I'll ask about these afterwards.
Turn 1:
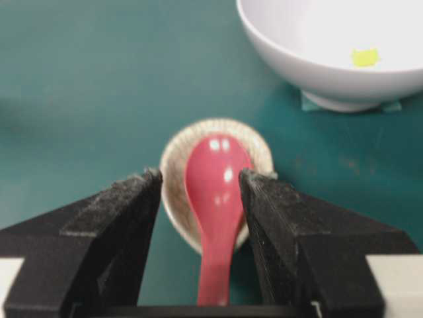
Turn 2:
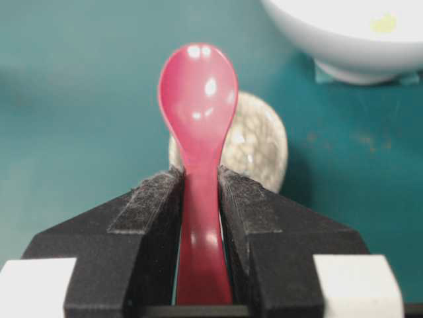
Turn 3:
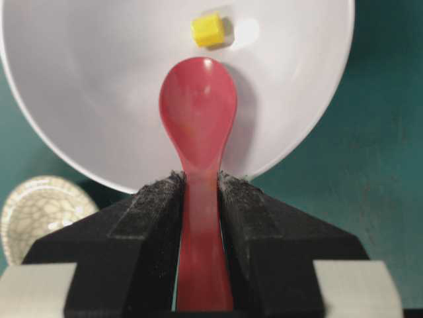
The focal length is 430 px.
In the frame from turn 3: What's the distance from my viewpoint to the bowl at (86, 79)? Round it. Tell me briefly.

About 22 cm.

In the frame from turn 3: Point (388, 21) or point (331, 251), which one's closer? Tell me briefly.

The nearer one is point (331, 251).

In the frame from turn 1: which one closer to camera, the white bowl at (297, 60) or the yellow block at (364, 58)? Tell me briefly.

Pretty sure it's the white bowl.

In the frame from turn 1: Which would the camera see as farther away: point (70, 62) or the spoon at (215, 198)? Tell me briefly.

Farther: point (70, 62)

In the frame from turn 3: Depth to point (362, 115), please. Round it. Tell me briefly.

Somewhere near 24 cm.

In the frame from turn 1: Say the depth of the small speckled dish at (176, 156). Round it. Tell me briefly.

25 cm or so.

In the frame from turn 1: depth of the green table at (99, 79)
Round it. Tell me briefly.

Roughly 34 cm.

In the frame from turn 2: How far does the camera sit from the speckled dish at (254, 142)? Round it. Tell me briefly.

Somewhere near 24 cm.

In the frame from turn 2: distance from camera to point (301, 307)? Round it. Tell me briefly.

Approximately 7 cm.

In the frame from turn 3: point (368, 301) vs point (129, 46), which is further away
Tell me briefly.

Point (129, 46).

